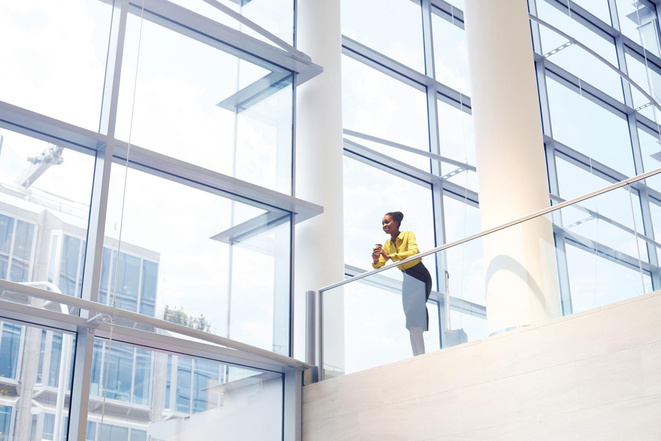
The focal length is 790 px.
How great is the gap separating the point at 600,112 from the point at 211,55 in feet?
37.2

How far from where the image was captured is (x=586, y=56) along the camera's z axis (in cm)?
1956

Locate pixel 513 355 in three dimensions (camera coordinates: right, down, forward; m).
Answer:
(1.85, 1.36, 8.00)

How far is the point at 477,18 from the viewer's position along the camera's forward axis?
36.1ft

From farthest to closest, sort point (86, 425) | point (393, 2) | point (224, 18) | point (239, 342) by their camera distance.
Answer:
point (393, 2), point (224, 18), point (239, 342), point (86, 425)

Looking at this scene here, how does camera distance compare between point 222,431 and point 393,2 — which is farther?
point 393,2

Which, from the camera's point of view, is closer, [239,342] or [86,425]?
[86,425]

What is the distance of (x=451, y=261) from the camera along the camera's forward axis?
912cm

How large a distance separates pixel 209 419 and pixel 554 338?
13.8ft

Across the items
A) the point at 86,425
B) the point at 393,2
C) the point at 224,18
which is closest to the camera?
the point at 86,425

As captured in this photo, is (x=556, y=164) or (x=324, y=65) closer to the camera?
(x=324, y=65)

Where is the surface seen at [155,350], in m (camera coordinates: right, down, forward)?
(-1.99, 1.47, 9.01)

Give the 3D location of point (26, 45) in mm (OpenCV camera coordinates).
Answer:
(-3518, -2019, 9156)

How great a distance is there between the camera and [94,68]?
31.5 feet

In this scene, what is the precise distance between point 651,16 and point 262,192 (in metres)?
15.6

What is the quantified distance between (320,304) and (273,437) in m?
1.83

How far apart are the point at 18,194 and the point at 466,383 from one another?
5168 millimetres

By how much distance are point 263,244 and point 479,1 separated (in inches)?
178

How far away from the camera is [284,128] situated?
1206 cm

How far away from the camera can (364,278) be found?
10055 millimetres

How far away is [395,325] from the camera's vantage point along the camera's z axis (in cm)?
953

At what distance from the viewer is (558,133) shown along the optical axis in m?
18.5

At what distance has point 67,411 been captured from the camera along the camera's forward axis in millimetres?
7902
